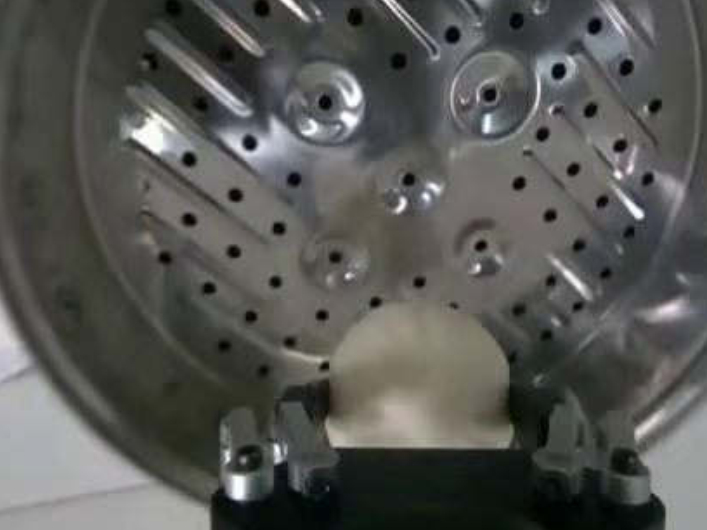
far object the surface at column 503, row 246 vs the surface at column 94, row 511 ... The surface at column 94, row 511
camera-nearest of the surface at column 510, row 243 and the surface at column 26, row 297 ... The surface at column 26, row 297
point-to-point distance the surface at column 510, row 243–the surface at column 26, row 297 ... 0.214 m
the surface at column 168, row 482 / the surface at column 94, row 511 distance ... 0.322 m
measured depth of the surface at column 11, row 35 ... 0.170 m
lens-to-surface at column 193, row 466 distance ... 0.256 m
